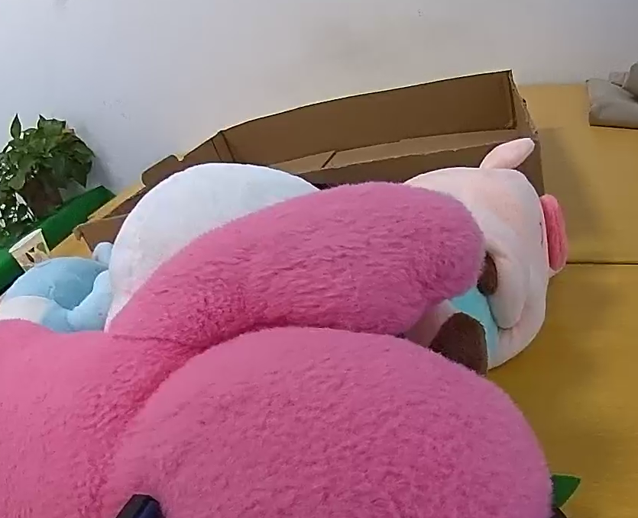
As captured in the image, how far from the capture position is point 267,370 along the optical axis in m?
0.10

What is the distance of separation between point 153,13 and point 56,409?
1.27m

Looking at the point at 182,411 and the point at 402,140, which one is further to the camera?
the point at 402,140

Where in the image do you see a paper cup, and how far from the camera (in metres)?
(29, 246), 0.692 metres

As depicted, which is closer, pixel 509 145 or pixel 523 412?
pixel 523 412

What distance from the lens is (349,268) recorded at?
0.417 feet

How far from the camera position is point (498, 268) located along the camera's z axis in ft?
0.64

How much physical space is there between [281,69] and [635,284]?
1.01 meters

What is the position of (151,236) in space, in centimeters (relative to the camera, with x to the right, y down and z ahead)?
(-9.5, -1.6, 25.9)

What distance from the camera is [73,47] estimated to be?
1.21 meters

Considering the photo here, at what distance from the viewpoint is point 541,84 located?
903mm

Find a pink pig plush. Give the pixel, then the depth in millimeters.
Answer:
[510,226], 207 millimeters

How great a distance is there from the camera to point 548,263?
0.23 m

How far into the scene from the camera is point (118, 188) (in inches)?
57.15

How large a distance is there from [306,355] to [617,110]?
0.65 m

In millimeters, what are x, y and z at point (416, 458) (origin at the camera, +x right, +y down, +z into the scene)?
(19, 38, 84)

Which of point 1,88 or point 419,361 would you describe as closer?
point 419,361

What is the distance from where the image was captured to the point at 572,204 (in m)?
0.37

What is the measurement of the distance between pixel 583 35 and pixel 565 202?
70.7 cm
